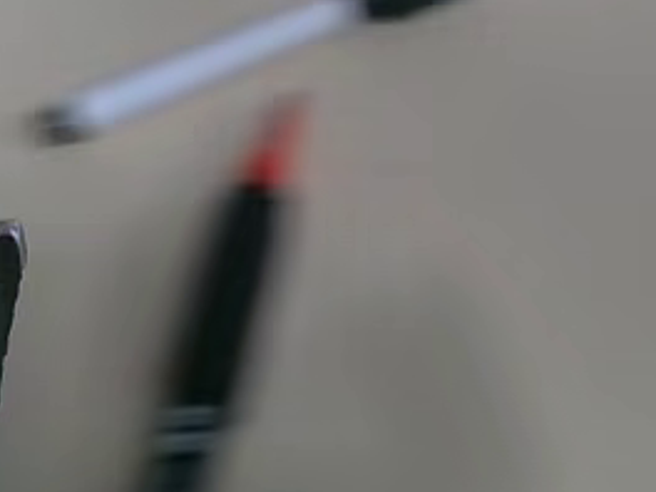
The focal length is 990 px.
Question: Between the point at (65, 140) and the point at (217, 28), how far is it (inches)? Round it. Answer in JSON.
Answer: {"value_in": 2}

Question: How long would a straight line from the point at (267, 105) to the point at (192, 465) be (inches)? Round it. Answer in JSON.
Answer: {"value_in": 3}

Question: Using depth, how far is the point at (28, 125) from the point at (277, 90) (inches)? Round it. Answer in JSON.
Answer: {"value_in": 2}

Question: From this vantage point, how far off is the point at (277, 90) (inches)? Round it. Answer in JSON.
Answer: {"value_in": 8}

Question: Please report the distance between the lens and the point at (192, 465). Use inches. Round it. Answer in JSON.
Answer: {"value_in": 6}

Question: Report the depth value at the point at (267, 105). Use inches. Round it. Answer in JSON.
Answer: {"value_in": 8}

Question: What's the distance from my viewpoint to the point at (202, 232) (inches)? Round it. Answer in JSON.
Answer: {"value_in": 7}

